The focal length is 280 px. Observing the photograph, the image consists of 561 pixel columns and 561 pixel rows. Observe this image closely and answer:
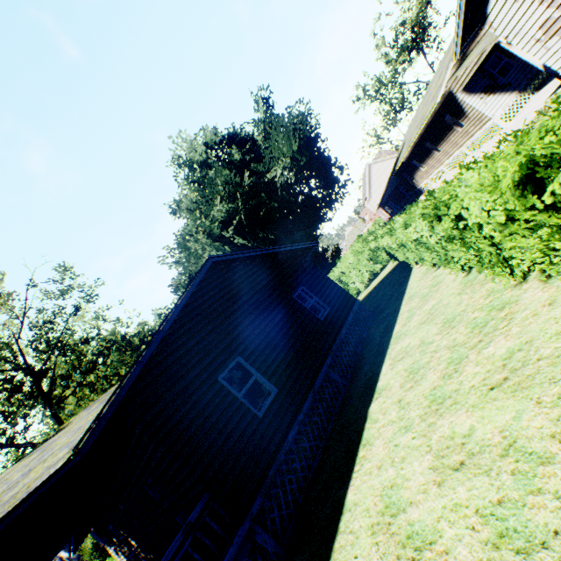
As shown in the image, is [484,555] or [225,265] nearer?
[484,555]

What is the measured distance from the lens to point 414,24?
36.9m

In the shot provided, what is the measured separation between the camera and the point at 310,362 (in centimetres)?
977

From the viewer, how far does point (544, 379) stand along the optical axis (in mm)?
3570

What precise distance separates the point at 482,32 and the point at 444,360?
22408mm

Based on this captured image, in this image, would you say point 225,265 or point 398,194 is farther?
point 398,194

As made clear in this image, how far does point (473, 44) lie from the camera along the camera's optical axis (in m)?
17.5

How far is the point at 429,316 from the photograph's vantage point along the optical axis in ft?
26.0

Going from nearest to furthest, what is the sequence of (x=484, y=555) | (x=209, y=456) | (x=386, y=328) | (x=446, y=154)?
(x=484, y=555) < (x=209, y=456) < (x=386, y=328) < (x=446, y=154)

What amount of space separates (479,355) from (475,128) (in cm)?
2106

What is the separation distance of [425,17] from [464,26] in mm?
35781

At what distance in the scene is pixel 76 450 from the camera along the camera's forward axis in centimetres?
504

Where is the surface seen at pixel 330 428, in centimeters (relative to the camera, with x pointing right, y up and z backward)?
(152, -445, -845)

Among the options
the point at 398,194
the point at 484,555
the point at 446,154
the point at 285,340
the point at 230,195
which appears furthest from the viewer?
the point at 398,194

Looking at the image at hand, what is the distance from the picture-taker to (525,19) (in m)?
9.18

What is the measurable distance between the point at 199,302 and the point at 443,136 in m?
24.0

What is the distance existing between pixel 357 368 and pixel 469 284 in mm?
4845

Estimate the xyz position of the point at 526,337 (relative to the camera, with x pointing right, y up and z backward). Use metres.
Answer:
(3.79, -0.88, -4.32)

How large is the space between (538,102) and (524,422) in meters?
19.2

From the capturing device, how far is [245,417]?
24.4ft

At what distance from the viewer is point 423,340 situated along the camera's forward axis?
23.8ft

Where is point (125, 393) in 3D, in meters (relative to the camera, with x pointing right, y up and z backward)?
(-3.37, -2.46, -6.12)

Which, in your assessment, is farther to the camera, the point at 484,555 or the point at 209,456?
the point at 209,456
